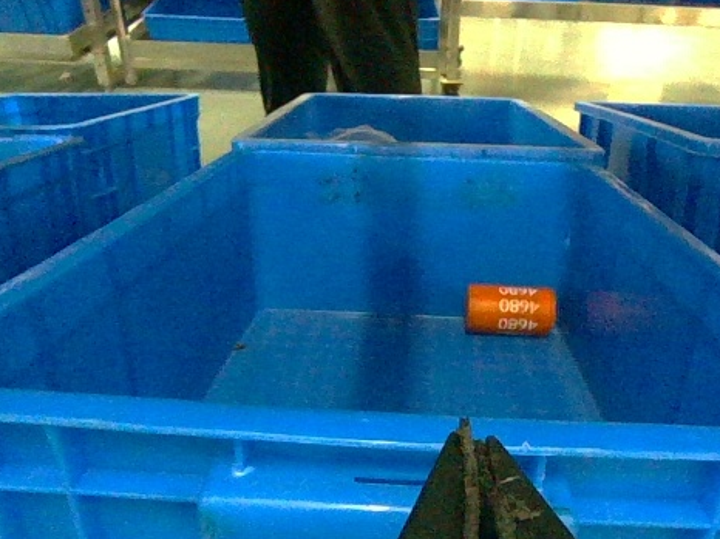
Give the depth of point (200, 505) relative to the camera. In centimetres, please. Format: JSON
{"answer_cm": 16.8}
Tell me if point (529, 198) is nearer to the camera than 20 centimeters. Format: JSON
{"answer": false}
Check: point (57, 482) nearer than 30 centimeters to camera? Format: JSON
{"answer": true}
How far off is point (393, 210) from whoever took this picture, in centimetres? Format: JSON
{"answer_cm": 56.2}
